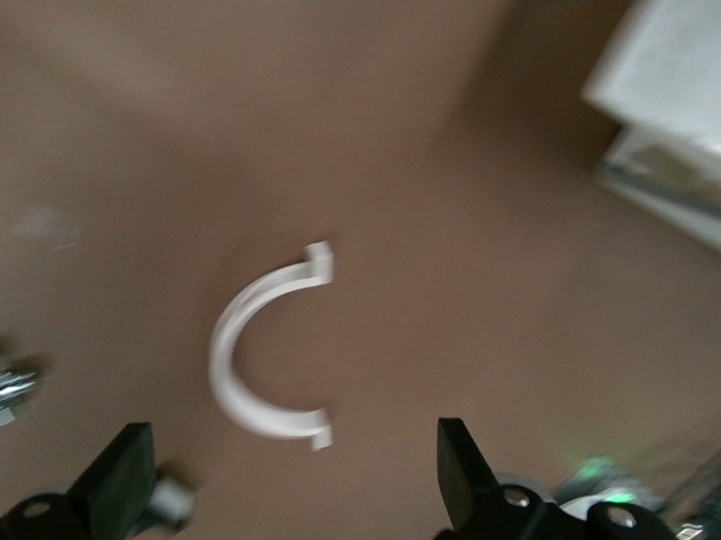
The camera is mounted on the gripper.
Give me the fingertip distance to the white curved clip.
roughly 27.8 cm
